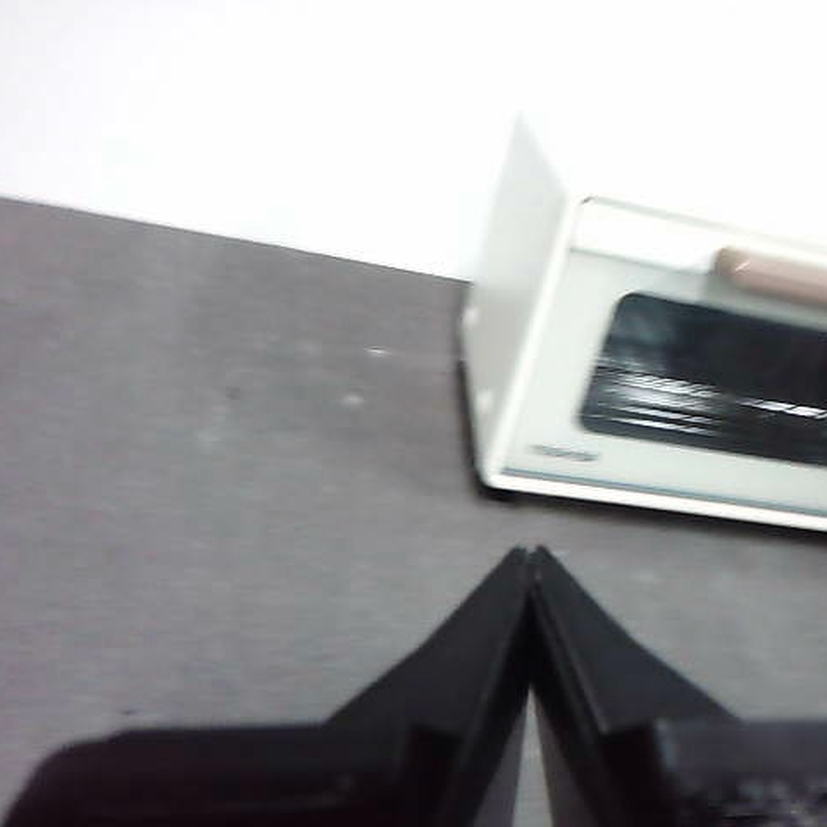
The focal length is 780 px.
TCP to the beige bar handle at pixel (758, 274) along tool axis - 0.278 m.
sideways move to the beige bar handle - 0.112 m right.
